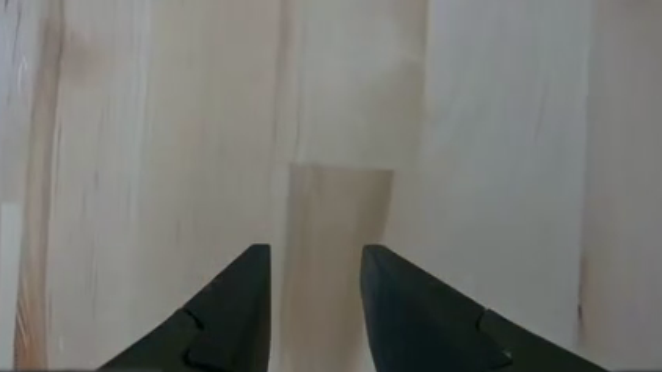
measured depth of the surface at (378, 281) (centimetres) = 9.3
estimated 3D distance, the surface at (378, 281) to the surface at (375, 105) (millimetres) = 69
